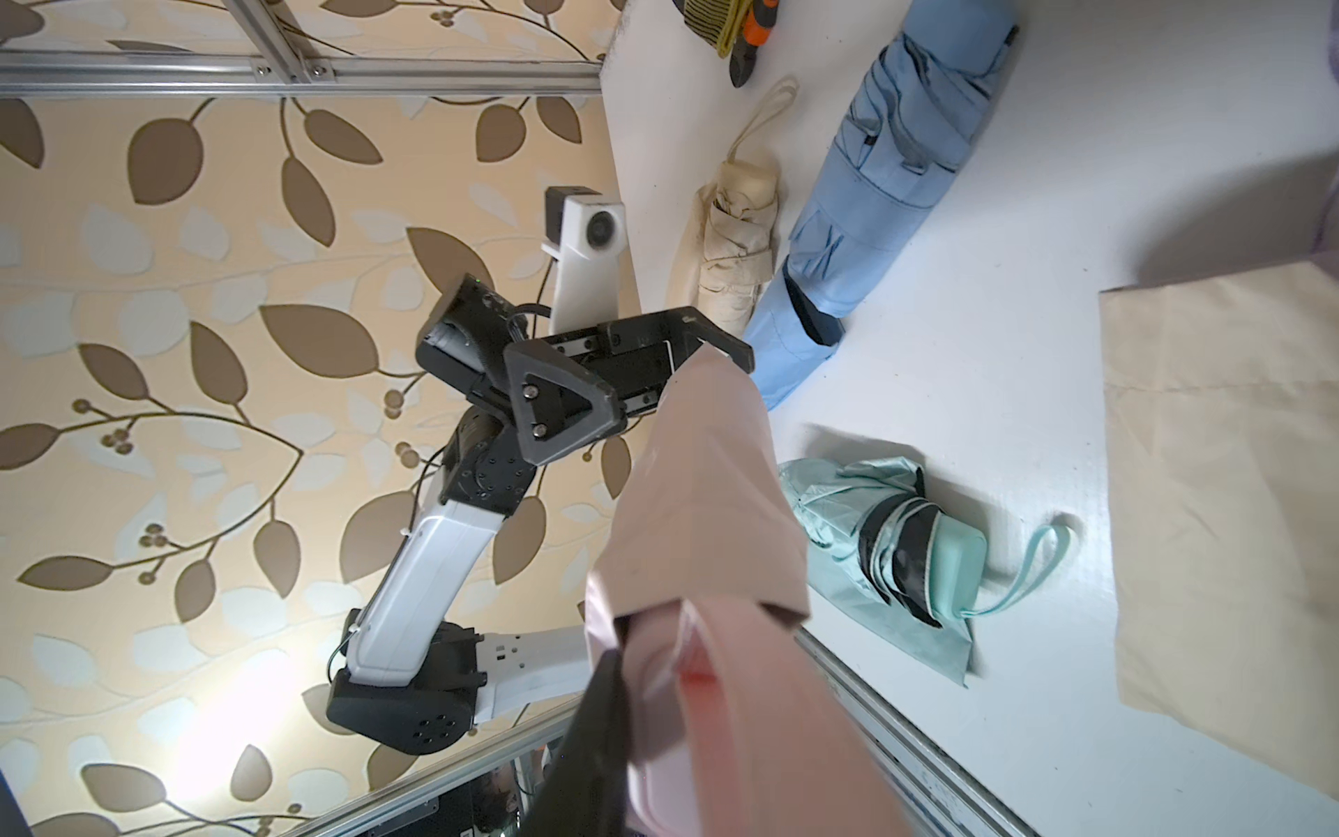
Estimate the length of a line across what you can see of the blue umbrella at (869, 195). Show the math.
Actual span ≈ 6.3 cm
Opposite edges: (821, 170), (922, 222)
Span in pixels = √((922 − 821)² + (222 − 170)²) = 114 px
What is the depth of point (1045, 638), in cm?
25.9
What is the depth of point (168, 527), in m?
0.653
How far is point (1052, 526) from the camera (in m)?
0.236
